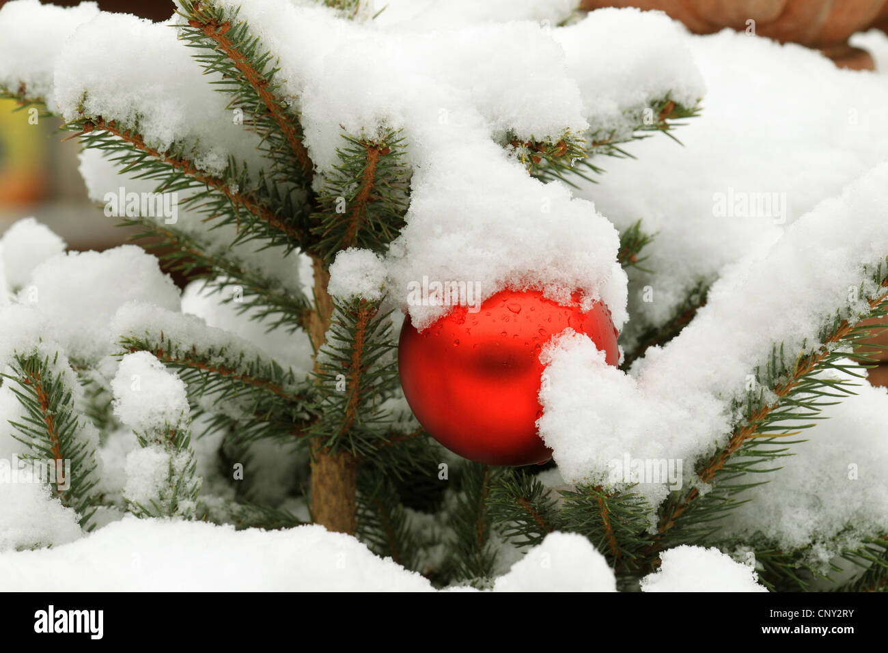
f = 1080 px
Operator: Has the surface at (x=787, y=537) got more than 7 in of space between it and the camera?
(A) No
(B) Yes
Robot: B
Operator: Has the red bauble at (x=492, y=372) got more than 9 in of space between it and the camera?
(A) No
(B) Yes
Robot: B
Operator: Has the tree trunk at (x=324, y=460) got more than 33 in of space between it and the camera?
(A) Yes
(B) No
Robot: B
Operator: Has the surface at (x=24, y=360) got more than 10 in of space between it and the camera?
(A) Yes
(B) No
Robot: A
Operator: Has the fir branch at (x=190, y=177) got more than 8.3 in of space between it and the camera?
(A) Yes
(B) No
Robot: A
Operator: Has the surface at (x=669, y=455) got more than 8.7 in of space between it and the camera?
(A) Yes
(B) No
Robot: A
